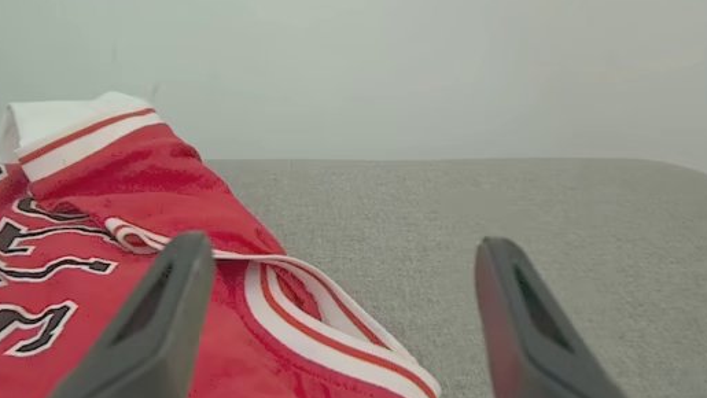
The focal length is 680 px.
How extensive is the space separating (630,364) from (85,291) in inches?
8.83

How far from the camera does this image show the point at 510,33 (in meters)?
0.633

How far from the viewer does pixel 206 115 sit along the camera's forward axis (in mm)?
649

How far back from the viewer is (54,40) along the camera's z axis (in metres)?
0.609

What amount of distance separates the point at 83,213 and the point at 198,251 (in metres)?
0.232

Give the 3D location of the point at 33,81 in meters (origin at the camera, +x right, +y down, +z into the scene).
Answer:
(-0.297, -0.110, 0.623)

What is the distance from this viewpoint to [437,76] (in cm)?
64.6

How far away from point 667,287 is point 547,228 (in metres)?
0.074

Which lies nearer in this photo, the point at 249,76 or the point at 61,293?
the point at 61,293

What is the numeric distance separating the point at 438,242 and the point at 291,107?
1.069 ft

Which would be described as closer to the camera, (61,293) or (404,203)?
(61,293)

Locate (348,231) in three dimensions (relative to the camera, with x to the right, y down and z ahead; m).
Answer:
(-0.003, 0.017, 0.369)

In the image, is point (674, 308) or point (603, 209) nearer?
point (674, 308)

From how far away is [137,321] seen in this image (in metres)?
0.087

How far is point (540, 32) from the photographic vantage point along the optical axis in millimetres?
634

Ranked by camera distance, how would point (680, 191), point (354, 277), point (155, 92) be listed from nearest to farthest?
point (354, 277) < point (680, 191) < point (155, 92)

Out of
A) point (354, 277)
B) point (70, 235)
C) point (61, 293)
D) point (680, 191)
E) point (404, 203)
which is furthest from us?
point (680, 191)

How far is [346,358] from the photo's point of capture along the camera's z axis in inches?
9.84

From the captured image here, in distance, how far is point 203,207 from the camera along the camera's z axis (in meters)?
0.322

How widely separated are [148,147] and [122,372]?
0.277 meters

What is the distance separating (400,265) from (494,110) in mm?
367

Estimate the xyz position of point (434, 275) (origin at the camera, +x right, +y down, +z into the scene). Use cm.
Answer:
(4.0, 3.8, 33.3)

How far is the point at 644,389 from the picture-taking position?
27.0cm
